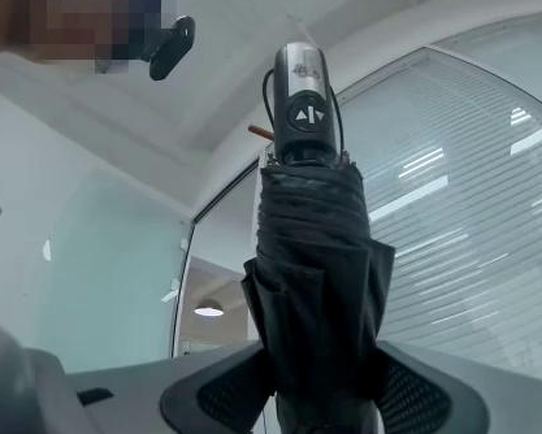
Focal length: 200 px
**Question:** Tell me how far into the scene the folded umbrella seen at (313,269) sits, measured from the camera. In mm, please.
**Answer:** The camera is 77 millimeters from the folded umbrella seen at (313,269).

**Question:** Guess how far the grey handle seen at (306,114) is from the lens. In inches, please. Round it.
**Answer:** 4 inches from the camera.

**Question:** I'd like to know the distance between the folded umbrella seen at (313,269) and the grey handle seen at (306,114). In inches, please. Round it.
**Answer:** Straight line: 3 inches.

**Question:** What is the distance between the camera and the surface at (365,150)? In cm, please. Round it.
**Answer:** The surface at (365,150) sits about 60 centimeters away.

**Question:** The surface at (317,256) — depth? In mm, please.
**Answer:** Its depth is about 78 millimeters.

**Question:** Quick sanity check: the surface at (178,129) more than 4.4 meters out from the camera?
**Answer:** no

